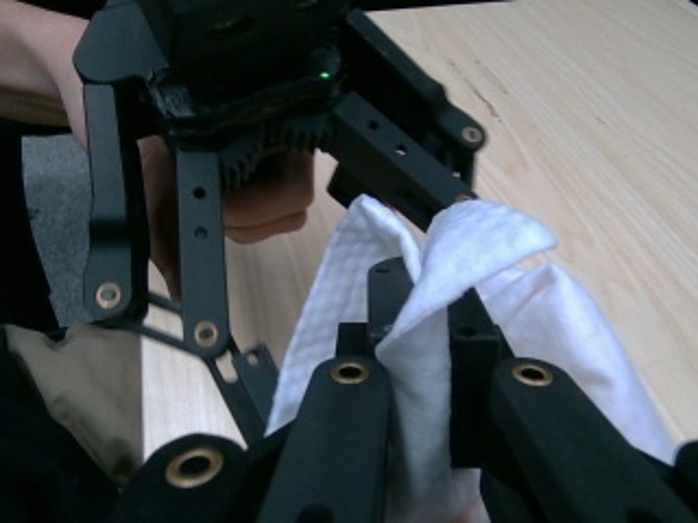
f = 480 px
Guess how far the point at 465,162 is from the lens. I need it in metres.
Approximately 0.142 m
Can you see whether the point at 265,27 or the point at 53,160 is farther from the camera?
The point at 53,160
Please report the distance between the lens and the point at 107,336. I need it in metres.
Approximately 0.328 m
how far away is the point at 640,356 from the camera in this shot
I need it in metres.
Approximately 0.232 m
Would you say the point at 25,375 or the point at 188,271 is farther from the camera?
The point at 25,375
